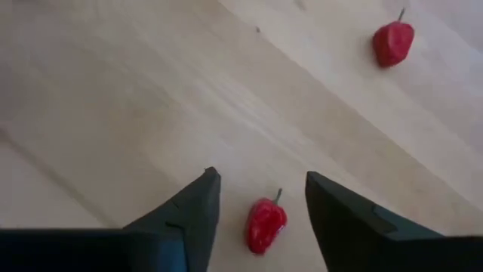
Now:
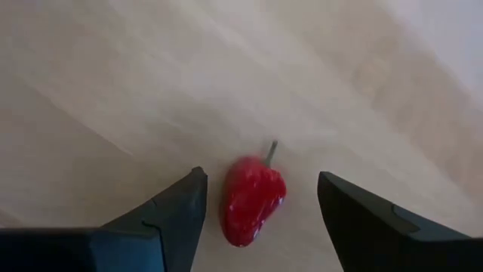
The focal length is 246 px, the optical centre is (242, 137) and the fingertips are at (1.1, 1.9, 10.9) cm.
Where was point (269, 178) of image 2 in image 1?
[276, 211]
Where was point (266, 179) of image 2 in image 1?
[274, 212]
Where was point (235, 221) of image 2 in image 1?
[254, 238]
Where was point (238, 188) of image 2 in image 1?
[256, 218]
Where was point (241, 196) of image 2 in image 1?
[259, 222]
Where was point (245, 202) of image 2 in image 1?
[261, 226]
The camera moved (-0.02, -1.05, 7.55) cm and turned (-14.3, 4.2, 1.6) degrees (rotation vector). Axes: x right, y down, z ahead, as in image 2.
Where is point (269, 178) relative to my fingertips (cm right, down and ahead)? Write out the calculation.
In image 1: (276, 211)
Lens distortion: small
With the camera's turn undone = (276, 211) rotated by (14.3, -4.2, -1.6) degrees = (258, 147)
Parallax in y = 147 - 178 = -31 px
Pixels from centre = 147 - 137 = 10 px
Depth = (focal length * move down - pixels from centre * move ahead) / parallax = (246 * (-1.05) - 10 * 7.55) / (-31) = (-258.3 - 75.5) / (-31) = -333.8 / (-31) = 10.8 cm
Right of the camera = (x - centre x) * depth / focal length = (269 - 242) * 10.8 / 246 = 1.2 cm
Down from the camera = (y - centre y) * depth / focal length = (178 - 137) * 10.8 / 246 = 1.8 cm
From the fingertips = (right, down, depth) - fingertips = (1.2, 1.8, 10.8) - (1.1, 1.9, 10.9) = (0.1, -0.1, -0.1) cm
Would the fingertips close on that exact spot? yes
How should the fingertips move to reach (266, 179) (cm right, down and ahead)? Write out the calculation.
In image 1: (274, 212)
Lens distortion: small
With the camera's turn undone = (274, 212) rotated by (14.3, -4.2, -1.6) degrees = (256, 147)
Parallax in y = 147 - 179 = -32 px
Pixels from centre = 147 - 137 = 10 px
Depth = (focal length * move down - pixels from centre * move ahead) / parallax = (246 * (-1.05) - 10 * 7.55) / (-32) = (-258.3 - 75.5) / (-32) = -333.8 / (-32) = 10.4 cm
Right of the camera = (x - centre x) * depth / focal length = (266 - 242) * 10.4 / 246 = 1.0 cm
Down from the camera = (y - centre y) * depth / focal length = (179 - 137) * 10.4 / 246 = 1.8 cm
From the fingertips = (right, down, depth) - fingertips = (1.0, 1.8, 10.4) - (1.1, 1.9, 10.9) = (-0.1, -0.1, -0.5) cm
Would the fingertips close on that exact spot? yes
